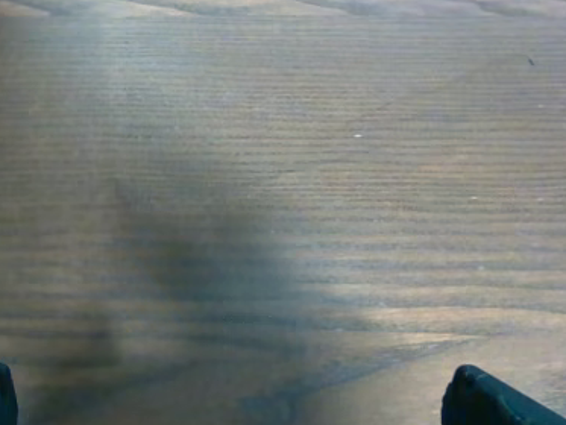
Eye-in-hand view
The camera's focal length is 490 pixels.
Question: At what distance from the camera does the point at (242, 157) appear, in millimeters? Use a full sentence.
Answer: The distance between the lens and the point at (242, 157) is 221 mm.

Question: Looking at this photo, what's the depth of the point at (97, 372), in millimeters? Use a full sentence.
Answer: The point at (97, 372) is at a depth of 167 mm.

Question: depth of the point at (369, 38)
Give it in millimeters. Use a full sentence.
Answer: The distance between the lens and the point at (369, 38) is 272 mm.

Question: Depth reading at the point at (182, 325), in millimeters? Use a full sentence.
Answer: The point at (182, 325) appears at a camera distance of 180 mm.

